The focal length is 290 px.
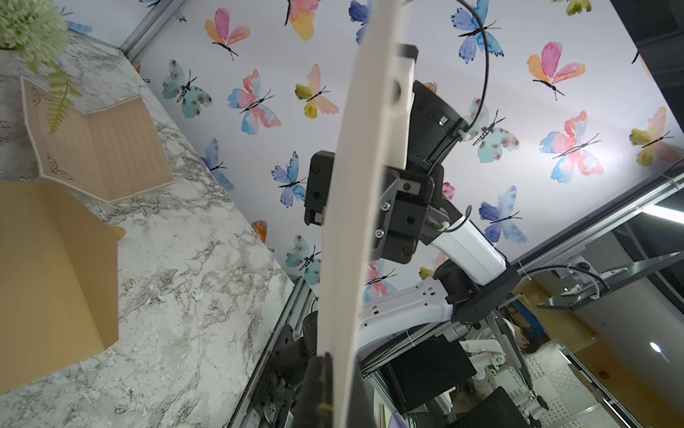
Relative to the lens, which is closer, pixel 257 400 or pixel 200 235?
pixel 257 400

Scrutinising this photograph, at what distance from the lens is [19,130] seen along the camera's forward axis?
371 millimetres

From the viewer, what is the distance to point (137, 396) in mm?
330

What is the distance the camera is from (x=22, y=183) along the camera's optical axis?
33.8 cm

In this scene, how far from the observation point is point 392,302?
0.528 meters

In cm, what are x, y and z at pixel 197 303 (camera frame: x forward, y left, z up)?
(48.0, 24.5, -14.0)

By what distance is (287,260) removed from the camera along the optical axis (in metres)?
0.863

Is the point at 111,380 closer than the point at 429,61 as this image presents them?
Yes

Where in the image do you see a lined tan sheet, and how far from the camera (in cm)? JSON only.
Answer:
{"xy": [101, 151], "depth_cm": 47.3}

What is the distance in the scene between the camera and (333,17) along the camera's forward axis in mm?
698

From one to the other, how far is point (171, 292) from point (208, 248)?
143mm

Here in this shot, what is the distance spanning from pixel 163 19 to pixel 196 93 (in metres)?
0.175

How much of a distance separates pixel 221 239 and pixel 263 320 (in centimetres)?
18.9

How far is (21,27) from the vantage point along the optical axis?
0.843 ft

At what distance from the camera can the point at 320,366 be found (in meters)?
0.088

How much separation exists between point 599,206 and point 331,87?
71.1 cm

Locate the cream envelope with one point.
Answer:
(356, 155)

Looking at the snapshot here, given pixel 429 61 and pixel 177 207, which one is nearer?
pixel 177 207

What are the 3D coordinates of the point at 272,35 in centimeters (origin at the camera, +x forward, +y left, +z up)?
(72.0, 18.1, 42.8)
